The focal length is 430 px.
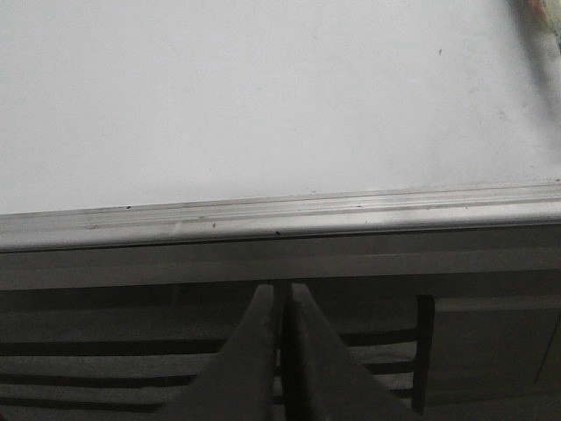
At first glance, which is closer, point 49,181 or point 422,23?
point 422,23

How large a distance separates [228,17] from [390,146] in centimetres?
11.0

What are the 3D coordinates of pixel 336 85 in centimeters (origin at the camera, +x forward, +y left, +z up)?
(22.4, -2.8, 5.6)

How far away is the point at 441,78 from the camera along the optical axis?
0.711 ft

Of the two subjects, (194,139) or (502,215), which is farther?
(194,139)

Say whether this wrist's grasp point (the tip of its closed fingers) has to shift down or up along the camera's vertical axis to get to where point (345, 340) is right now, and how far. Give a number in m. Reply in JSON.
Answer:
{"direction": "down", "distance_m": 0.075}

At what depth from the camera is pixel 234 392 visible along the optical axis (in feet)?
0.22

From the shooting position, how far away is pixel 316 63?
225 mm

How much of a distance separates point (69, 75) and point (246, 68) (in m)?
0.10

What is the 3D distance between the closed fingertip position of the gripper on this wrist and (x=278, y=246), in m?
0.11

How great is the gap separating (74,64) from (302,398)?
9.17 inches

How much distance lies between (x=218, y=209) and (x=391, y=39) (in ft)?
0.41

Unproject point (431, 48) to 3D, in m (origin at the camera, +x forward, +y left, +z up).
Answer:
(0.218, -0.075, 0.072)

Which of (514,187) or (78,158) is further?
(78,158)

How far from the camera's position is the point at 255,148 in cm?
22.8

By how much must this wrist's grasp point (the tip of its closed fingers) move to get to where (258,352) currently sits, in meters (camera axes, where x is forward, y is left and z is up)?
(-0.037, 0.004, 0.004)

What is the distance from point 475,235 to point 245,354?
165 millimetres

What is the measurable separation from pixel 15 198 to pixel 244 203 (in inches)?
5.15

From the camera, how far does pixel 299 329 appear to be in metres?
0.09

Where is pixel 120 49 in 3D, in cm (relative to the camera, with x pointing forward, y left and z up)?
(23.9, 8.8, 7.9)

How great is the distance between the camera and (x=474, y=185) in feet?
0.70

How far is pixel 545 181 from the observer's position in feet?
0.69

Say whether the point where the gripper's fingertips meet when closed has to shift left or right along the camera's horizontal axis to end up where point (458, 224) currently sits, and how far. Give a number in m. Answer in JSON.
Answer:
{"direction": "right", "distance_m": 0.086}

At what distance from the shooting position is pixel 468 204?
0.700 feet

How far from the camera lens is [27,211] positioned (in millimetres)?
243
